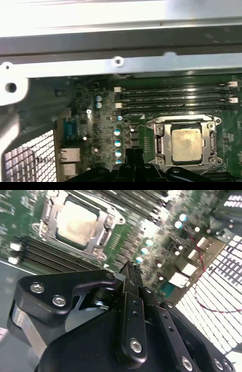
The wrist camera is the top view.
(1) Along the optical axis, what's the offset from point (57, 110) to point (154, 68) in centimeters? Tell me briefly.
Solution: Something like -8.1 centimetres.
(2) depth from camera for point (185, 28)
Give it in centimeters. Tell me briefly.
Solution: I'd say 6.9 centimetres.
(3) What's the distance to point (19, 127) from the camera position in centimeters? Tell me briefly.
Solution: 9.1 centimetres from the camera.
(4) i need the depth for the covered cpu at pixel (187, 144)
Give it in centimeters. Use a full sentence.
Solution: The camera is 21.0 centimetres from the covered cpu at pixel (187, 144).
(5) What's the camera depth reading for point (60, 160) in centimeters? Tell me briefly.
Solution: Its depth is about 19.2 centimetres.
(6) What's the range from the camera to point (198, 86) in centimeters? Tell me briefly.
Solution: Estimated at 21.6 centimetres.
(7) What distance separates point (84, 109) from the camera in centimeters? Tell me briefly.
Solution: Point (84, 109) sits about 22.1 centimetres away.
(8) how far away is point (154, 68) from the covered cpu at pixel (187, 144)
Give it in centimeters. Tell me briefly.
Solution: About 17.6 centimetres, straight-line.
